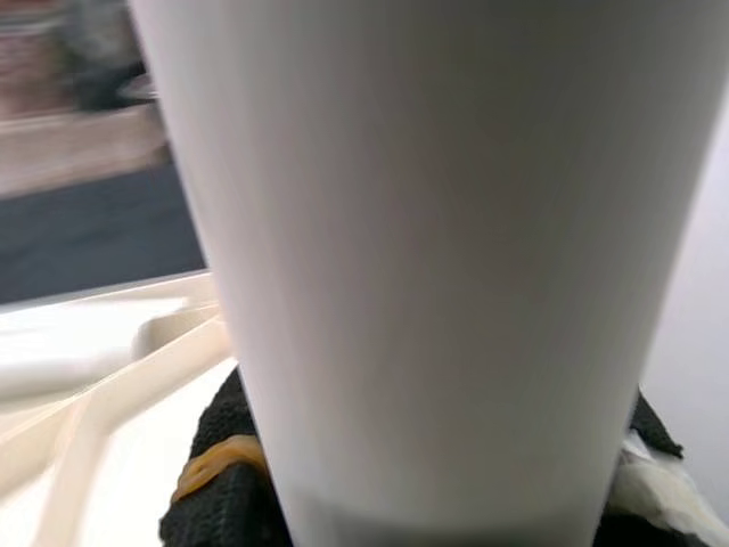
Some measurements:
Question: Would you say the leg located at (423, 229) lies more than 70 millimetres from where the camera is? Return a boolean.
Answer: False

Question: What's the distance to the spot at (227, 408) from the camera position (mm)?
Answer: ~73 millimetres.

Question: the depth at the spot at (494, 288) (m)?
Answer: ~0.044 metres.

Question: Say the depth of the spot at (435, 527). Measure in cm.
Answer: ~6.3 centimetres.

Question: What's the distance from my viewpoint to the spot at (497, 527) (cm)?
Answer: ~6.3 centimetres.

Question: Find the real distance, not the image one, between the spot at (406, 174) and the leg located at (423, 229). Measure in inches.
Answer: ~0.2 inches.

